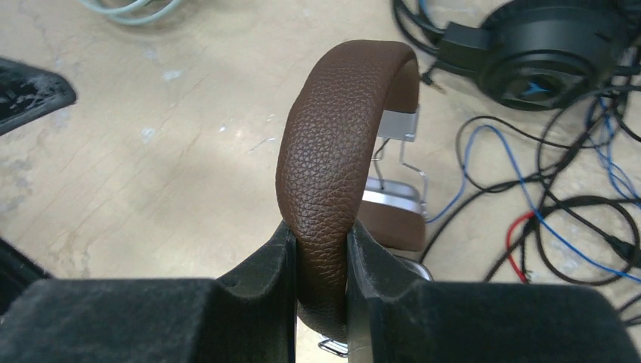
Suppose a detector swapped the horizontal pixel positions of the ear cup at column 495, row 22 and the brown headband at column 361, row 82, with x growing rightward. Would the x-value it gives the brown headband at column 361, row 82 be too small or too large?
too large

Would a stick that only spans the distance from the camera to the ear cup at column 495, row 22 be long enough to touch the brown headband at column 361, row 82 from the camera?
yes

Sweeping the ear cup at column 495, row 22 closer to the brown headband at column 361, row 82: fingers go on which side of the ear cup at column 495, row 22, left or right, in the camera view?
right

